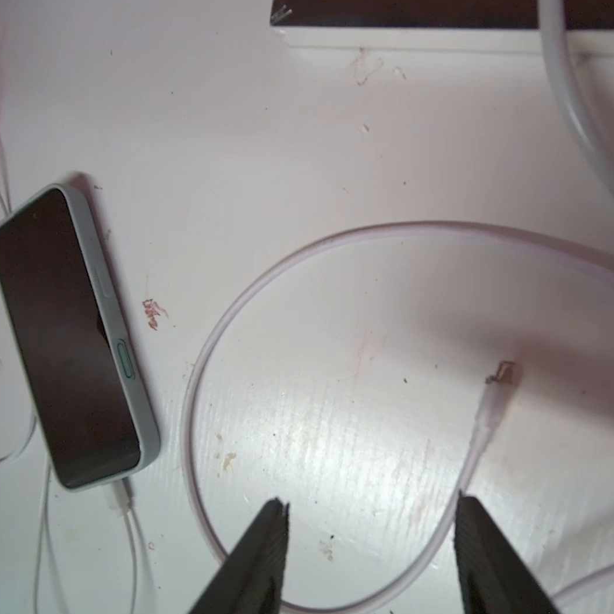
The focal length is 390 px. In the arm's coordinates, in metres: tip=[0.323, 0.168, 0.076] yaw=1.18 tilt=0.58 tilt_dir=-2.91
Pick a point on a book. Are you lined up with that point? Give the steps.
Book: pixel (444, 3)
Going straight down, the gripper lands at: (425, 436)
Offset right in the picture ≈ 0.010 m
Offset up in the picture ≈ 0.146 m
Picture right, in the arm's axes = (cos(yaw), sin(yaw)) = (cos(1.18), sin(1.18)) = (0.381, 0.925)
Picture up, in the arm's axes = (-sin(yaw), cos(yaw)) = (-0.925, 0.381)
Move = offset right · picture right + offset up · picture up = 0.010 · (0.381, 0.925) + 0.146 · (-0.925, 0.381) = (-0.131, 0.065) m
New position = tip + move = (0.323, 0.168) + (-0.131, 0.065) = (0.192, 0.233) m
Length of the move = √((-0.131)² + 0.065²) = 0.146 m
Lined up (within 0.02 m)? 0.146 ≥ 0.02, so no
